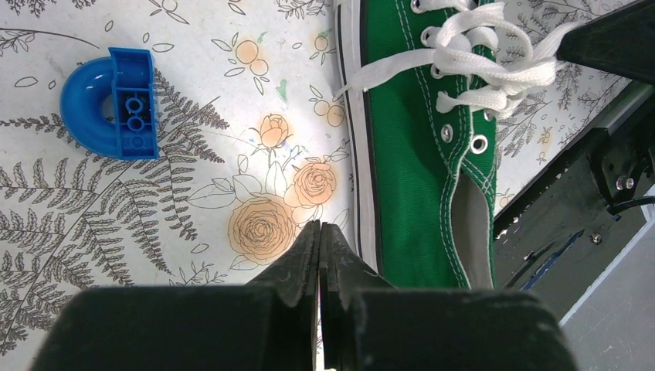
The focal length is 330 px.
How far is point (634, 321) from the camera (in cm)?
34.9
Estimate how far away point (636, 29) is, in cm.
15.7
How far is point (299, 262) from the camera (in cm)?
9.4
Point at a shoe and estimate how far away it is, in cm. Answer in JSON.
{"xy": [429, 89], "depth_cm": 17.3}
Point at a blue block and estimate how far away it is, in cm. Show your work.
Location: (117, 75)
Endpoints: (106, 57), (110, 156)
Size in the image = √((110 - 106)² + (156 - 57)²) = 99 px
Actual size ≈ 4.5 cm
Distance = focal length · actual size / size in the image = 330 · 4.5 / 99 = 15.0 cm
